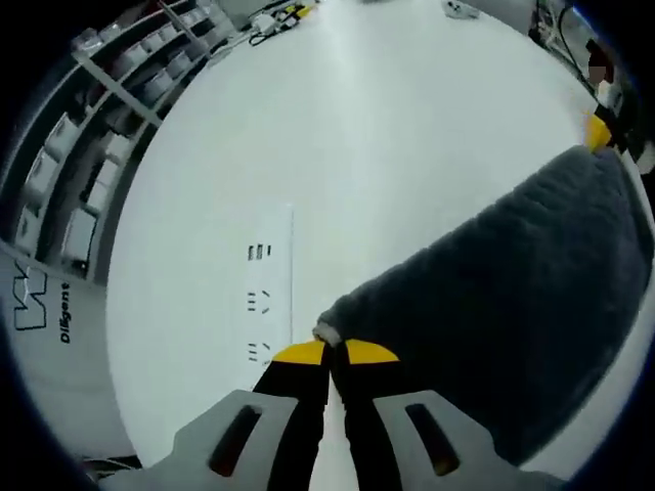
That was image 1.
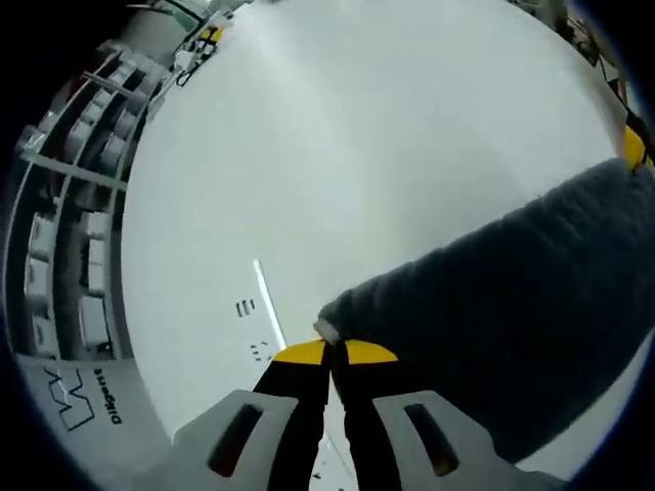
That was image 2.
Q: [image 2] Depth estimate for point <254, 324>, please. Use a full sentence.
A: Point <254, 324> has a depth from the camera of 0.177 meters.
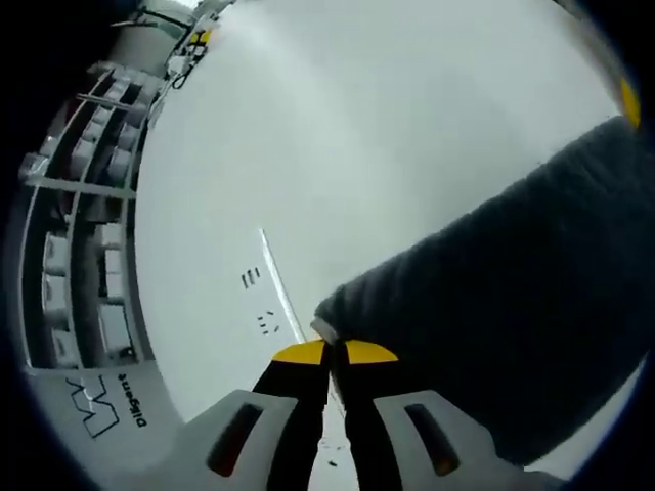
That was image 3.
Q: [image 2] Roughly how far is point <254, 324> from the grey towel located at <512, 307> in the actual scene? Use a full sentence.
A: Measured in 3D, the distance from point <254, 324> to the grey towel located at <512, 307> is 0.198 meters.
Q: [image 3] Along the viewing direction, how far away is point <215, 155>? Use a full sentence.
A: Seen from the camera, point <215, 155> lies at a depth of 0.229 meters.
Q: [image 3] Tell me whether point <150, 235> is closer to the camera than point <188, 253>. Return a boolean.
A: false
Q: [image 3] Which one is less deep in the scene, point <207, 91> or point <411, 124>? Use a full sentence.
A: In the depth comparison of point <207, 91> and point <411, 124>, the closer one is point <411, 124>.
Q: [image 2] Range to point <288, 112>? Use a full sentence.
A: Point <288, 112> lies at roughly 0.196 meters from the camera.
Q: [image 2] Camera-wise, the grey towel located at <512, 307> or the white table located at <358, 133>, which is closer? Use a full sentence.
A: Of the two, the grey towel located at <512, 307> and the white table located at <358, 133>, the one nearest the camera is the grey towel.
